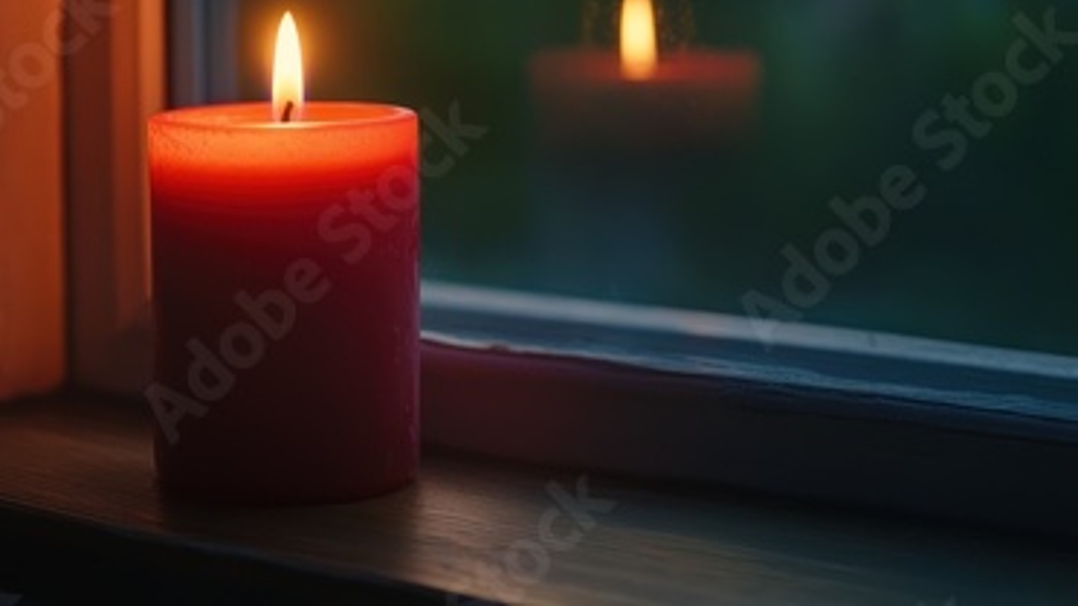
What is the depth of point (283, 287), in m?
1.066
